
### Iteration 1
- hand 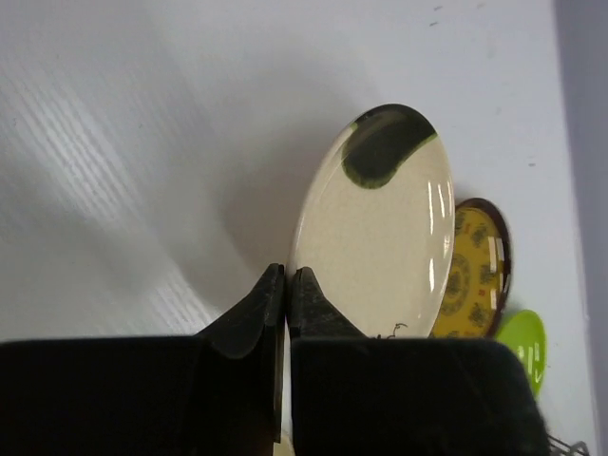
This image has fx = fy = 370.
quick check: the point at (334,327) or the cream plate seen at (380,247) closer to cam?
point at (334,327)
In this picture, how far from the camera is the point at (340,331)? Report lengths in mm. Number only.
84
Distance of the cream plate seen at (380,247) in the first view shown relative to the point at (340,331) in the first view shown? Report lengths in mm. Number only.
107

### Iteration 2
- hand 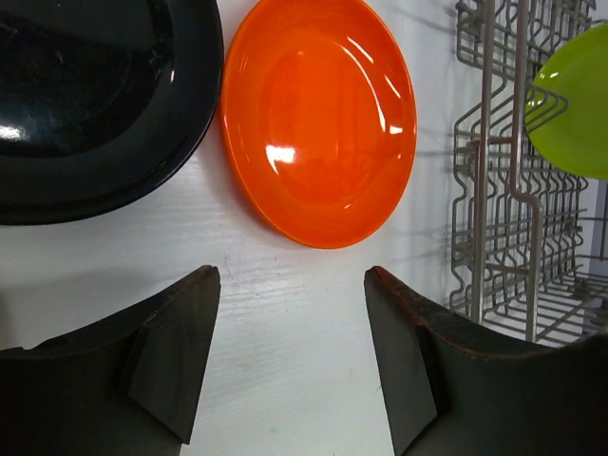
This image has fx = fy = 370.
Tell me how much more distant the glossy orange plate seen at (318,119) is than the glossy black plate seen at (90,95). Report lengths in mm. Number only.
76
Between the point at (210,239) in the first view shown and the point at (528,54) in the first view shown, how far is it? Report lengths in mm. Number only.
380
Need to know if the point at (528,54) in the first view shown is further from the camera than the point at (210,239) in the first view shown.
yep
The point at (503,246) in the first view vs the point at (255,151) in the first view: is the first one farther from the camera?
yep
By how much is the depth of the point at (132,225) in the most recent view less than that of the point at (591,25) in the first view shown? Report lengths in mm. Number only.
233
